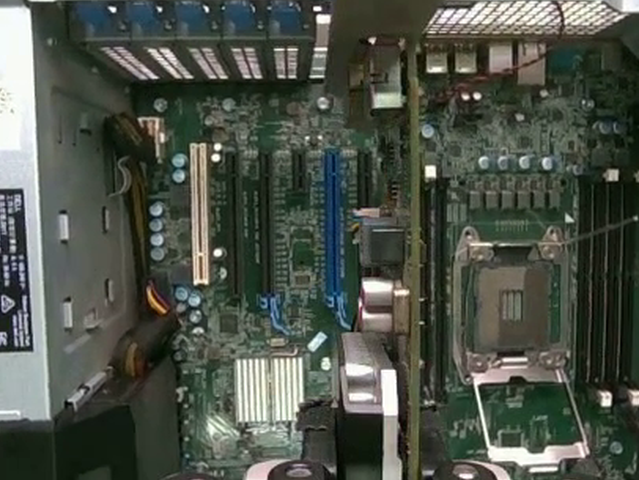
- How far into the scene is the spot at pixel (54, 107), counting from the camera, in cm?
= 26.0
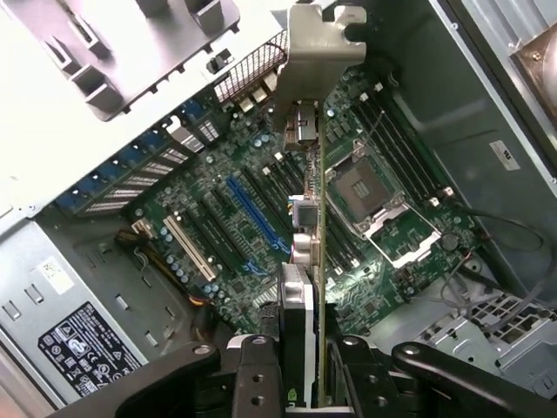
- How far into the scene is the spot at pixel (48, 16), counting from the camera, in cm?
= 38.6
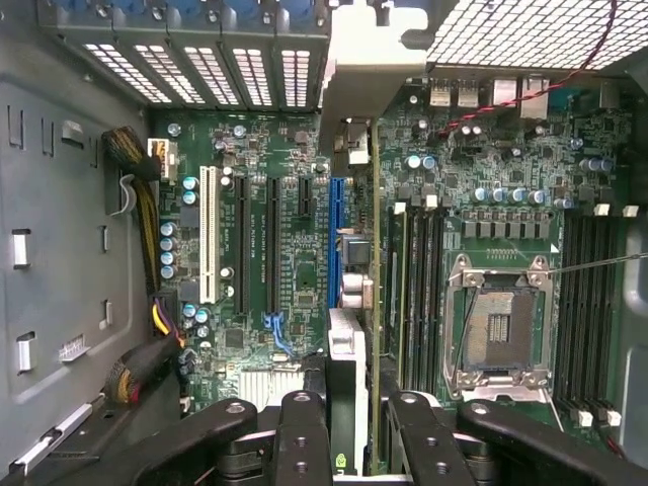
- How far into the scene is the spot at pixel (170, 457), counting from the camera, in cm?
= 8.1
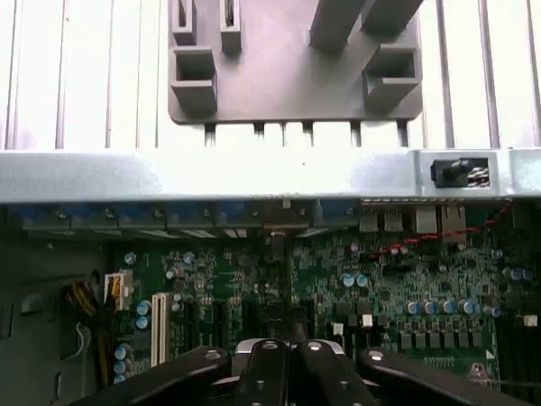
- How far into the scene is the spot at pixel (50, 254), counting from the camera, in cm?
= 18.0
